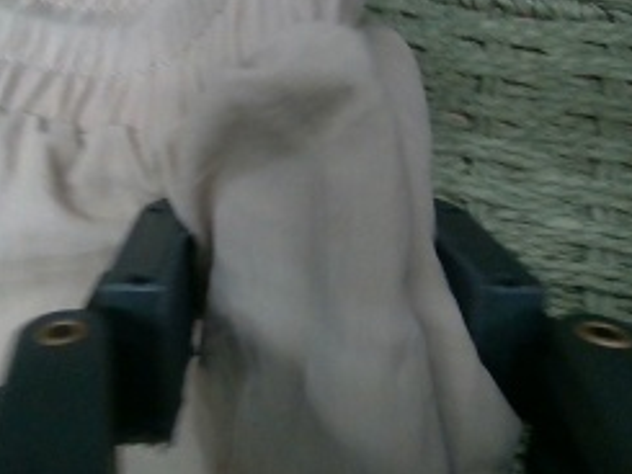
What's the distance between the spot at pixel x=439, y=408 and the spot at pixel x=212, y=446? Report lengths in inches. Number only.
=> 1.3
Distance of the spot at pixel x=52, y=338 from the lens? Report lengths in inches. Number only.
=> 2.6
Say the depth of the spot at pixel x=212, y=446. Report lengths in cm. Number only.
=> 8.1
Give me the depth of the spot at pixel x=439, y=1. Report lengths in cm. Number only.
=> 15.2
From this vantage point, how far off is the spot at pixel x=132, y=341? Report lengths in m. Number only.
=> 0.073
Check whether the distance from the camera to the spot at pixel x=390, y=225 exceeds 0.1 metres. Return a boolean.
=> False
